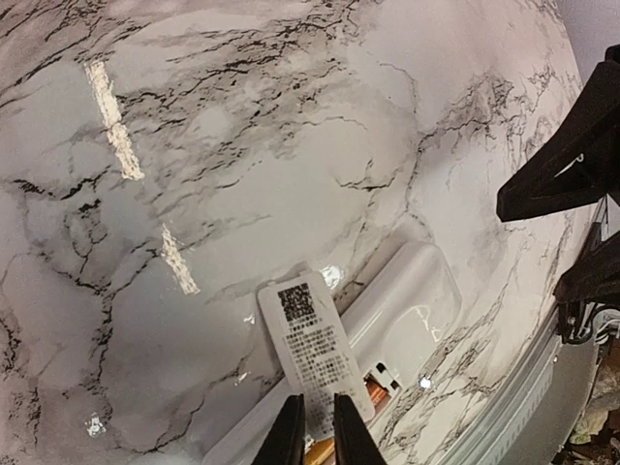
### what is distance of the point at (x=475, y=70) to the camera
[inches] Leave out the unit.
6.6

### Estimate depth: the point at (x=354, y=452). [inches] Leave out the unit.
2.4

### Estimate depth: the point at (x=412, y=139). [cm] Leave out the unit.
14.1

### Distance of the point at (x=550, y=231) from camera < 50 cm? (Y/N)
Y

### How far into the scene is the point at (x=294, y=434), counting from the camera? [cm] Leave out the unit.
6.9

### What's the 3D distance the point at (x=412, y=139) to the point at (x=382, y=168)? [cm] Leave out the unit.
2.5

